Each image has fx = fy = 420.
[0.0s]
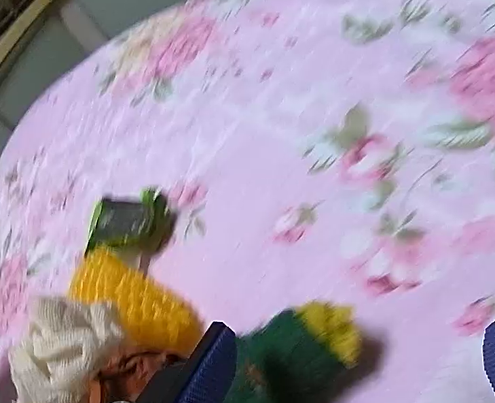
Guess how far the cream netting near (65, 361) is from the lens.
147 mm.
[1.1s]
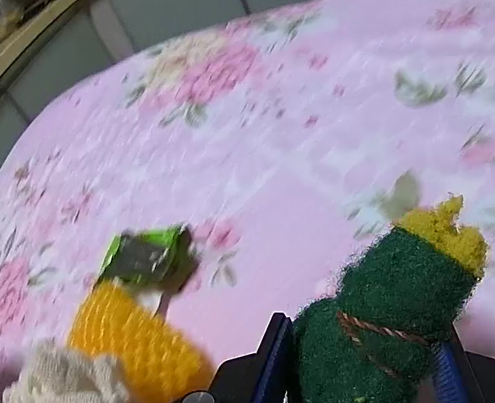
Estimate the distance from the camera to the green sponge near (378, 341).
89 mm.
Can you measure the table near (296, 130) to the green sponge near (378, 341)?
198 mm.
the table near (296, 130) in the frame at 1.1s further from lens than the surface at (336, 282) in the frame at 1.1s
Yes.
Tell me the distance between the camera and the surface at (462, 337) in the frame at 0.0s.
128 mm.
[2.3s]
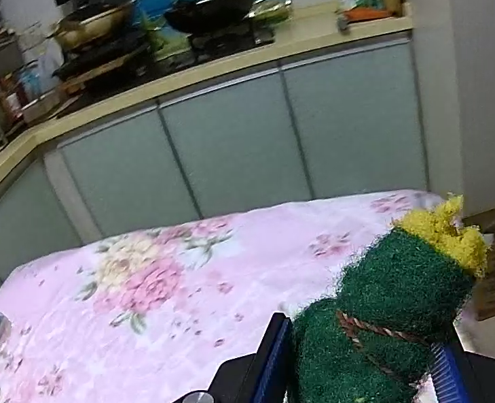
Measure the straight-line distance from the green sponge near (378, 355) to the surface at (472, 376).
22 mm.
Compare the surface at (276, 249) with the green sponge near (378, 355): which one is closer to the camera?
The green sponge near (378, 355).
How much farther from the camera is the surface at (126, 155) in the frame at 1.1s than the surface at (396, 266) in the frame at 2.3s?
260 mm.
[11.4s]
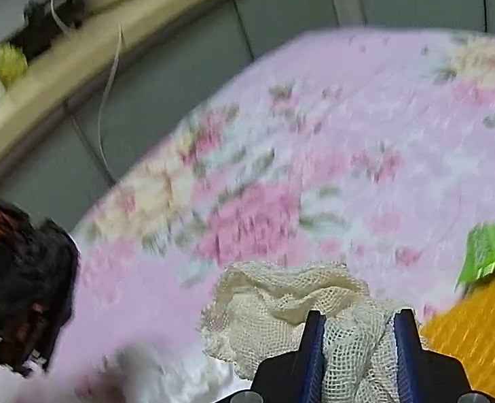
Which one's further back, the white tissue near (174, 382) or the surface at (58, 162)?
The surface at (58, 162).
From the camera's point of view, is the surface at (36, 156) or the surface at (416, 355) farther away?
The surface at (36, 156).
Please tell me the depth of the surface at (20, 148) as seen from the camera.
526 mm.
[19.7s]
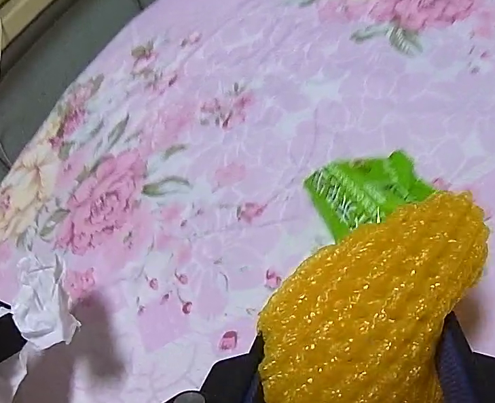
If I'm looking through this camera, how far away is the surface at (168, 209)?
242 mm.
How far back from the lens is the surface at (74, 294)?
237 mm.
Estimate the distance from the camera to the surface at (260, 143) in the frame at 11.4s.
375 mm.
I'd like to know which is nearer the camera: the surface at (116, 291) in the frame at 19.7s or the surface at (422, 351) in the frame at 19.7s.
The surface at (422, 351) in the frame at 19.7s.
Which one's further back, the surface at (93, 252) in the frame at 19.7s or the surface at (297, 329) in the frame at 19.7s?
The surface at (93, 252) in the frame at 19.7s.
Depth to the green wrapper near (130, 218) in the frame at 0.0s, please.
226 mm.
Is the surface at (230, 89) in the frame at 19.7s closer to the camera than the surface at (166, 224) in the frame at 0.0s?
No.
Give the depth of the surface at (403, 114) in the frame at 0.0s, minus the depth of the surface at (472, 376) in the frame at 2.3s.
121 mm.
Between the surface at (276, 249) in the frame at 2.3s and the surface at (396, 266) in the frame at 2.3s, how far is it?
372 mm.
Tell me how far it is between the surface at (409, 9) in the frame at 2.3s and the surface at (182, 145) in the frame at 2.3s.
760 mm.
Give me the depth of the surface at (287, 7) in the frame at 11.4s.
972 mm.
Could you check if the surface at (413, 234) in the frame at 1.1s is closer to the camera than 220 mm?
Yes.
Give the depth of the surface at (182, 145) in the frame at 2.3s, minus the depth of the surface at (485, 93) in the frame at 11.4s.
921 mm.
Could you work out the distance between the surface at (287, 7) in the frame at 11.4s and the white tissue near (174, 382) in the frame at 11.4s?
953 mm.
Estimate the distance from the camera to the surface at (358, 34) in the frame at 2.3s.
1066 mm.
